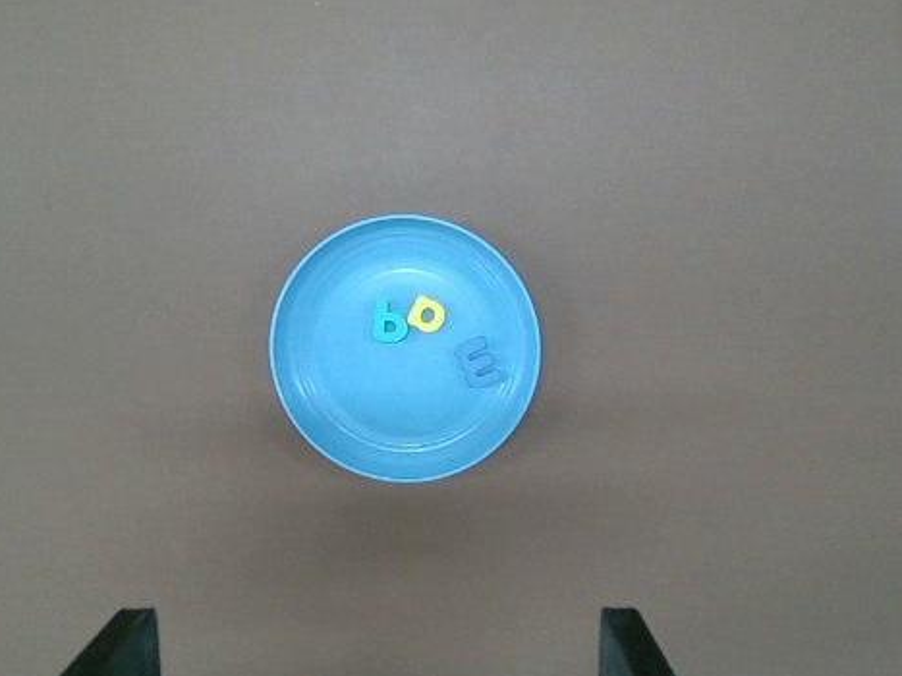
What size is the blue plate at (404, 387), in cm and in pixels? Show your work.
Actual size ≈ 19.5 cm
Edges: (271, 348), (539, 348)
Size in pixels = 539 - 271 = 268 px
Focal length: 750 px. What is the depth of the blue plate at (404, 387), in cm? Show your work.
Depth = focal length · actual size / size in pixels = 750 · 19.5 / 268 = 54.6 cm
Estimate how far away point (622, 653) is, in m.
0.13
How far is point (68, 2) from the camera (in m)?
0.54
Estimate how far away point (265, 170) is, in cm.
55.4
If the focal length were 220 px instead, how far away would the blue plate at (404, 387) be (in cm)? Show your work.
Depth = focal length · actual size / size in pixels = 220 · 19.5 / 268 = 16.0 cm
